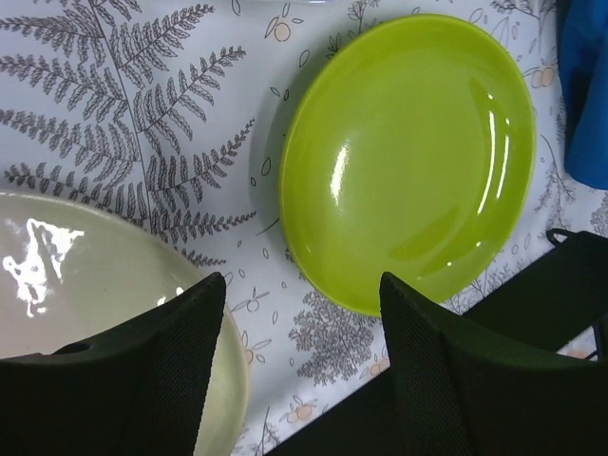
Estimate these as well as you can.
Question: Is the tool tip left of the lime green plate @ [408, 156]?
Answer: yes

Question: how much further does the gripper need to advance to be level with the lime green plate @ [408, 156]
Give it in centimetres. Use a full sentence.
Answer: Along where the gripper points, the separation between its tips and the lime green plate @ [408, 156] is 7.5 cm.

